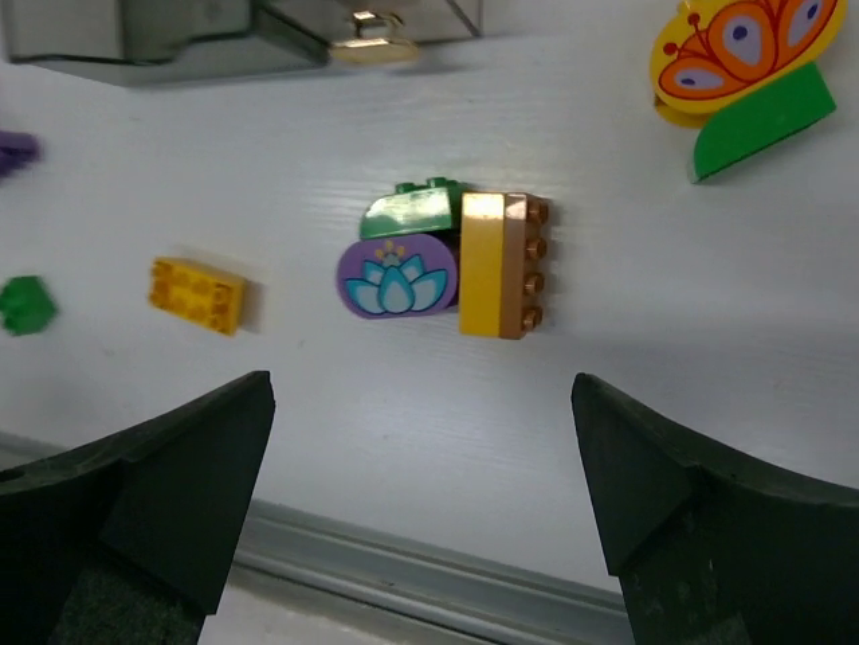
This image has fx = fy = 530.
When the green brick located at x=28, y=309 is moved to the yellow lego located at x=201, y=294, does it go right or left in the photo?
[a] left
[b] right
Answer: [b]
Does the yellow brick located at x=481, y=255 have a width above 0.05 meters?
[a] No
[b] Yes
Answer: [a]
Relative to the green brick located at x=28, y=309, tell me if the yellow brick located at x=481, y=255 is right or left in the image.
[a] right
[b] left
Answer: [a]
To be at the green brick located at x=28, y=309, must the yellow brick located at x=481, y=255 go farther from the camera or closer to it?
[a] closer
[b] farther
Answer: [b]
